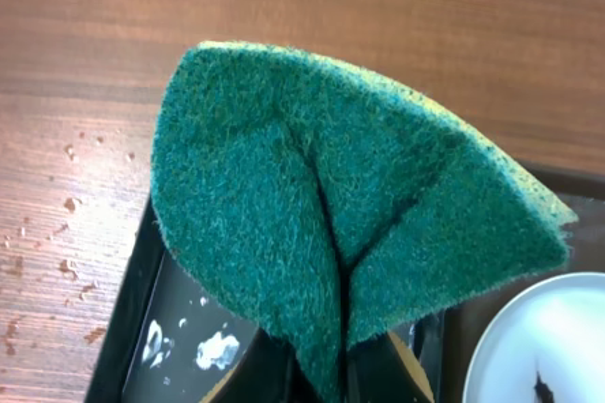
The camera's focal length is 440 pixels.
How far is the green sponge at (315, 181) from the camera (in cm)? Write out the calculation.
Actual span: about 6.0 cm
Endpoints: (184, 58), (447, 305)
Apparent span = sqrt((447 - 184)^2 + (305 - 58)^2) = 361 px
Distance = focal length * actual span / apparent span = 440 * 6.0 / 361 = 7.3 cm
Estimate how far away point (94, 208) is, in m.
0.305
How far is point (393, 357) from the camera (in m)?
0.065
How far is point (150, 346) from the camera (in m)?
0.273
